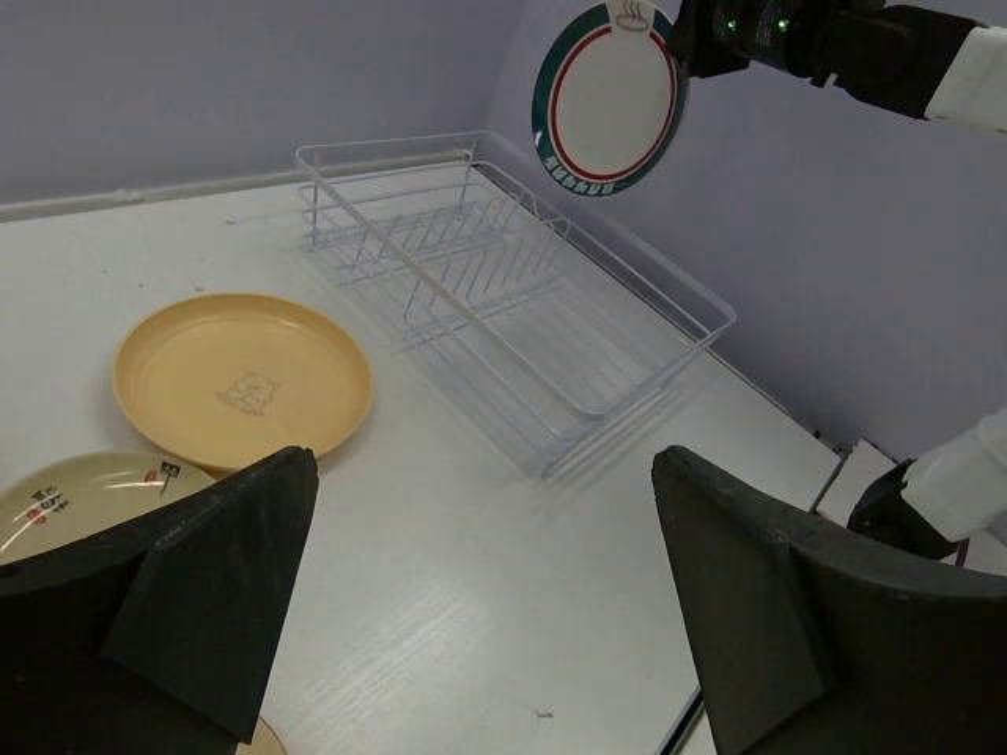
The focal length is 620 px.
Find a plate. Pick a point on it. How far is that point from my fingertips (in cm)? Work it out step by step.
Where the fingertips would meet: pixel (483, 454), depth ≈ 14.9 cm
Plate: pixel (228, 378), depth ≈ 51.5 cm
Forward = object depth - fingertip depth = 51.5 - 14.9 = 36.6 cm
Right of the fingertips ≈ -22.9 cm
Down from the fingertips ≈ -2.4 cm
Straight-line distance = √(forward² + right² + down²) = √(36.6² + (-22.9)² + (-2.4)²) = 43.2 cm
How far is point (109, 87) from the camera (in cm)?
57.8
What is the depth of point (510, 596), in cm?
46.9
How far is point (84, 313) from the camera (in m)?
0.51
